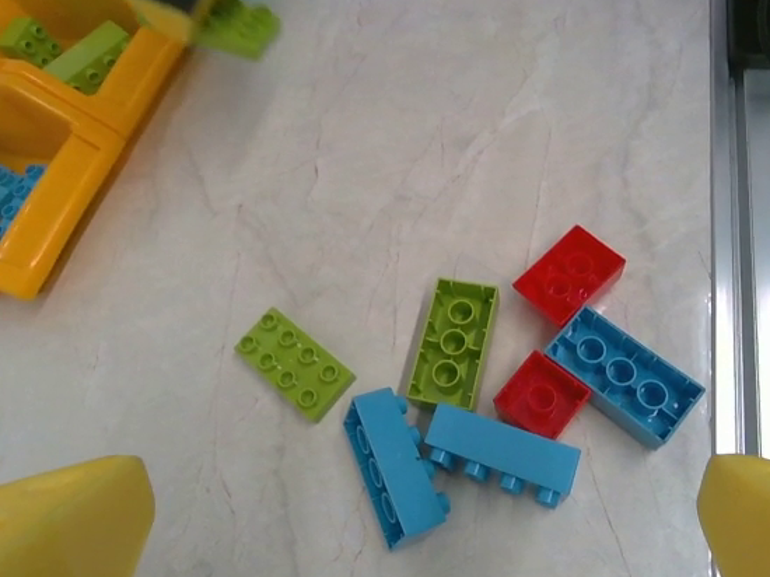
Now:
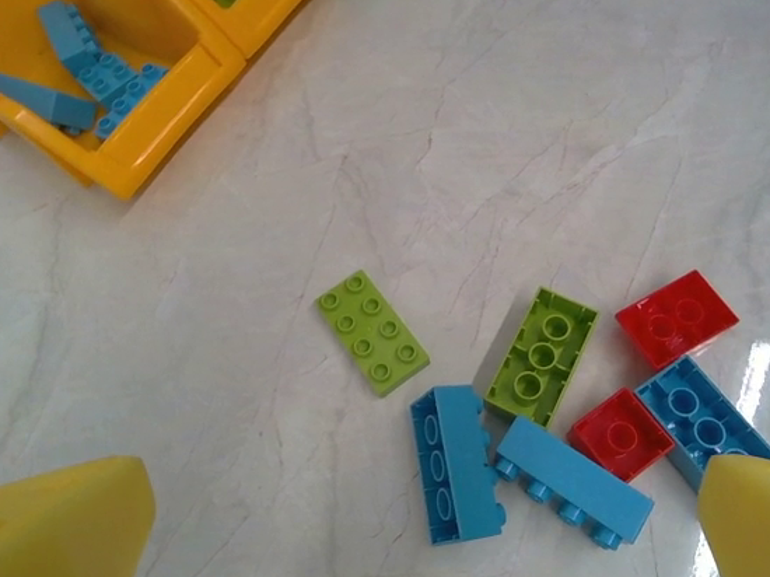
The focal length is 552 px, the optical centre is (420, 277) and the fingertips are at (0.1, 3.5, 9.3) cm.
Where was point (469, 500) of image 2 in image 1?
[408, 497]
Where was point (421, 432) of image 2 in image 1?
[357, 445]
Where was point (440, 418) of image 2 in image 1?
[364, 425]
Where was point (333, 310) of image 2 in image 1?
[253, 351]
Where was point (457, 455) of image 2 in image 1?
[388, 457]
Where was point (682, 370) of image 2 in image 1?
[585, 320]
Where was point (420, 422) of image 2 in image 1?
[354, 435]
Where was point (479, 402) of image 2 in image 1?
[402, 401]
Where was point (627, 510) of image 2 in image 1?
[559, 465]
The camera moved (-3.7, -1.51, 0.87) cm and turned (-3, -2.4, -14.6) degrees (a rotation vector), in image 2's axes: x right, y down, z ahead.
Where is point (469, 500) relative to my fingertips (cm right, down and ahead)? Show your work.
In image 1: (408, 497)
Lens distortion: small
Without the rotation = (408, 497) rotated by (3, 2.4, 14.6) degrees = (381, 457)
Disparity in x = 381 - 469 = -88 px
Pixels from centre = 381 - 420 = -39 px
Depth = (focal length * move right - pixels from centre * move ahead) / disparity = (552 * (-3.7) - (-39) * 0.87) / (-88) = (-2042.4 - (-33.93)) / (-88) = -2008.47 / (-88) = 22.8 cm
Right of the camera = (x - centre x) * depth / focal length = (469 - 420) * 22.8 / 552 = 2.0 cm
Down from the camera = (y - centre y) * depth / focal length = (500 - 277) * 22.8 / 552 = 9.2 cm
From the fingertips = (right, down, depth) - fingertips = (2.0, 9.2, 22.8) - (0.1, 3.5, 9.3) = (1.9, 5.7, 13.5) cm
Is that point where the fingertips would close? no
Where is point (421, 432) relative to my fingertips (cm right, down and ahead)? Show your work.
In image 1: (357, 445)
Lens distortion: small
Without the rotation = (357, 445) rotated by (3, 2.4, 14.6) degrees = (345, 396)
Disparity in x = 345 - 421 = -76 px
Pixels from centre = 345 - 420 = -75 px
Depth = (focal length * move right - pixels from centre * move ahead) / disparity = (552 * (-3.7) - (-75) * 0.87) / (-76) = (-2042.4 - (-65.25)) / (-76) = -1977.15 / (-76) = 26.0 cm
Right of the camera = (x - centre x) * depth / focal length = (421 - 420) * 26.0 / 552 = 0.0 cm
Down from the camera = (y - centre y) * depth / focal length = (432 - 277) * 26.0 / 552 = 7.3 cm
From the fingertips = (right, down, depth) - fingertips = (0.0, 7.3, 26.0) - (0.1, 3.5, 9.3) = (-0.1, 3.8, 16.7) cm
Is that point where the fingertips would close? no
